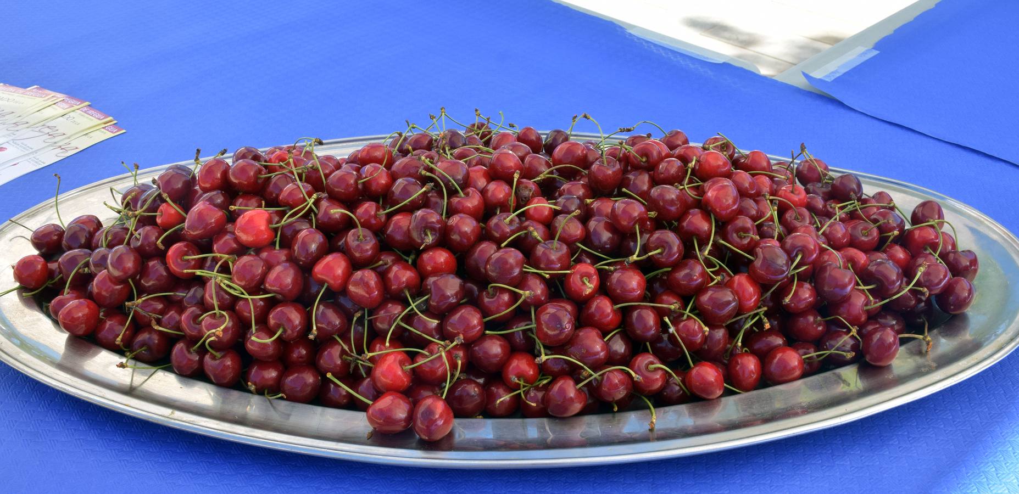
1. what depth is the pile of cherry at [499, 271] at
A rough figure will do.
51 cm
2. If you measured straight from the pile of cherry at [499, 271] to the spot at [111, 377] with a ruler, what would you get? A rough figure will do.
25 cm
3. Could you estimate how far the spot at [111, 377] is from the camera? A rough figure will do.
53 cm
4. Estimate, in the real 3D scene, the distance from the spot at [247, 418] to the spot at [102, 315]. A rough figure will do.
14 cm
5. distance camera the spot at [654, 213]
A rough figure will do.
55 cm
